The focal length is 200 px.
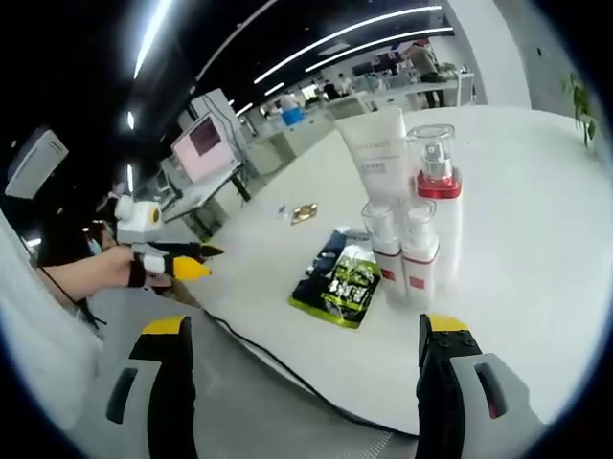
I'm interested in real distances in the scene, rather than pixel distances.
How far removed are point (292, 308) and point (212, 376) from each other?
167 mm

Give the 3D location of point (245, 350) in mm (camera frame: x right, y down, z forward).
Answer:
(-81, 168, 241)

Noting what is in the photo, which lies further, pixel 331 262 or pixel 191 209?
pixel 191 209

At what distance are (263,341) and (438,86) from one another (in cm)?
285.3

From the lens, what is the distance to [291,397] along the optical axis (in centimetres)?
16.5

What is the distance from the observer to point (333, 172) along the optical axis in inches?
22.90

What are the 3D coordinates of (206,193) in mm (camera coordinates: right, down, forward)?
(-316, -121, 600)

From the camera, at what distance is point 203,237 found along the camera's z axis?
1777 millimetres

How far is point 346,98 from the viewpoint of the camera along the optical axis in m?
1.713

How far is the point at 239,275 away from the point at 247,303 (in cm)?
8.7

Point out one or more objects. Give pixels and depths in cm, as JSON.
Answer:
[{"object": "tall white tube", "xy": [376, 157], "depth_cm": 15.1}, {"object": "red collar", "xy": [439, 181], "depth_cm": 12.4}, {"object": "skincare bottles", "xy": [412, 240], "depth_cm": 13.6}]

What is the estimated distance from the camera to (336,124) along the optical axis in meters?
0.158

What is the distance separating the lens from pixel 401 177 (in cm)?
14.7

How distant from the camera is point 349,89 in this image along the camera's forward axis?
3.555 metres

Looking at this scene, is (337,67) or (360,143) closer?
(360,143)

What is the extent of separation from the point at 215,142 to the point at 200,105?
12.470ft

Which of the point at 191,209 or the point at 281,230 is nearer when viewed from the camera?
the point at 281,230

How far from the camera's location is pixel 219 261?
0.475 metres
